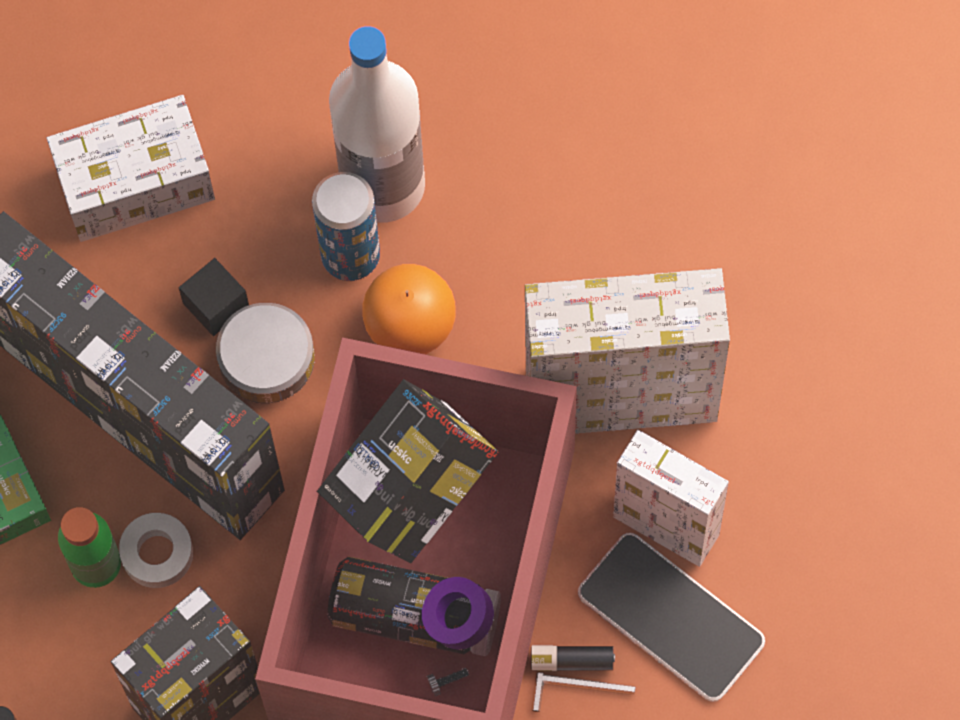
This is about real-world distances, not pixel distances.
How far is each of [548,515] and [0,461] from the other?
49.4cm

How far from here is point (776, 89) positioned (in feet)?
10.252

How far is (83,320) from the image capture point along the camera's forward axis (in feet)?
9.386

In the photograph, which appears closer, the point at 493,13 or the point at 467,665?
the point at 467,665

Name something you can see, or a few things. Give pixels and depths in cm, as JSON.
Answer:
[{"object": "bolt", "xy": [445, 680], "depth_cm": 293.0}]

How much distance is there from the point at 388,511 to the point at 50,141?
514 millimetres

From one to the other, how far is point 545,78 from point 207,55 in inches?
12.21

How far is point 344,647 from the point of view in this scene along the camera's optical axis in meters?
2.954

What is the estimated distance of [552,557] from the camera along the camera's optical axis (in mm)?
2981

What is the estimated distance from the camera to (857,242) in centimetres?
307.4

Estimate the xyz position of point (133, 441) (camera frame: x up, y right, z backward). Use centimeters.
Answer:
(-7.0, -29.9, -296.9)

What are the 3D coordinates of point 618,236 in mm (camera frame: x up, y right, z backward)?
(111, 124, -3079)

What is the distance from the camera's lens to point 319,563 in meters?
2.927

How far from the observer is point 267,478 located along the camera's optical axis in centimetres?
293.2

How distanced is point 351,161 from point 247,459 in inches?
11.62

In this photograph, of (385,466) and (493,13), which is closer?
(385,466)

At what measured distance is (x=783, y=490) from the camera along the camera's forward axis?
299.7 cm
